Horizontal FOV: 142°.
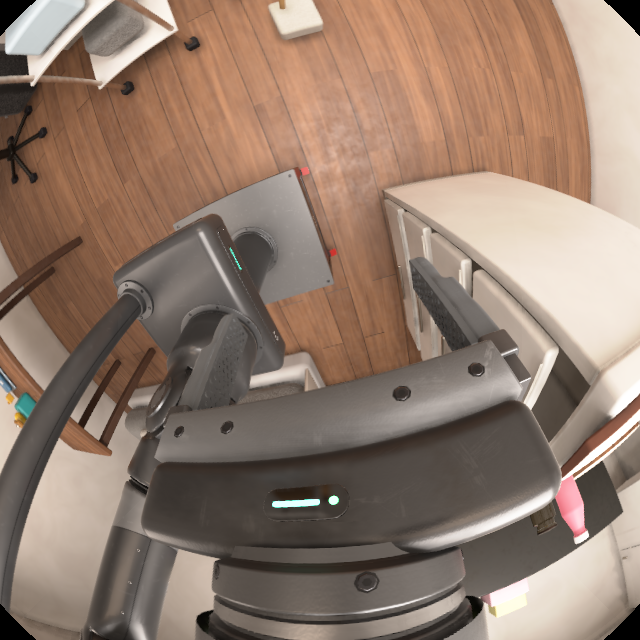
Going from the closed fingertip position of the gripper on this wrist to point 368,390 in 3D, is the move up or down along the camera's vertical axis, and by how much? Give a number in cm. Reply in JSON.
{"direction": "down", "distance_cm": 3.1}

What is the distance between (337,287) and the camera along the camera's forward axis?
4.410 feet

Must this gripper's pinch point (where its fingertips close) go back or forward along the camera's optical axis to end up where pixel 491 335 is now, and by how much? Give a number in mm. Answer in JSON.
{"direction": "back", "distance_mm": 78}

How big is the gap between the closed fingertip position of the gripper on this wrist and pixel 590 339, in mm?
324

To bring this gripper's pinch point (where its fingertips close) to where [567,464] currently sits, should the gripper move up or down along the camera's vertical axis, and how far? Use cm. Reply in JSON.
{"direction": "down", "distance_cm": 18.8}

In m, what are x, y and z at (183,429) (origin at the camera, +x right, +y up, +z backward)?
(-0.045, -0.036, -0.072)

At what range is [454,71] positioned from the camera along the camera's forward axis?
2.165 ft

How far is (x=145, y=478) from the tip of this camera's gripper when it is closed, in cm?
29.7

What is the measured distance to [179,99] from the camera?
0.731 meters

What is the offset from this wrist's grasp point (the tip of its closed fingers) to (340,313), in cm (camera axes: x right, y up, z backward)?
(11.4, 2.4, -128.8)

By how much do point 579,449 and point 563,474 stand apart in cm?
8.8

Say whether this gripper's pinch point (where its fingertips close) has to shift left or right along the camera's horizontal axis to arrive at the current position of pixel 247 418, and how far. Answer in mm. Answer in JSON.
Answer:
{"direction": "left", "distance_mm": 22}

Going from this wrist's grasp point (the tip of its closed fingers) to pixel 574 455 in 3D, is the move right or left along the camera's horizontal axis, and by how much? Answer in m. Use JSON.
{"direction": "right", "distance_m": 0.281}

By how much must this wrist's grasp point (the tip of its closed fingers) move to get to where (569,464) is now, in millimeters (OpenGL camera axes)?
(296, -184, -13)

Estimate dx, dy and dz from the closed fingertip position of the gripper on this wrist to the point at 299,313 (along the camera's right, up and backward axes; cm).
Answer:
(-11.6, 2.4, -128.3)

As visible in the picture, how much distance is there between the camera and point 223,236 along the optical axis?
0.399 metres

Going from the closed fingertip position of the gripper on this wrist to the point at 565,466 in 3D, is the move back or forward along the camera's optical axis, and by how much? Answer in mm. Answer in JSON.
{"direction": "forward", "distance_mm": 23}

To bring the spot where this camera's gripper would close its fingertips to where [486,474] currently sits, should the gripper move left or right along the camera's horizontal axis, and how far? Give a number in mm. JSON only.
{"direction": "right", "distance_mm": 31}
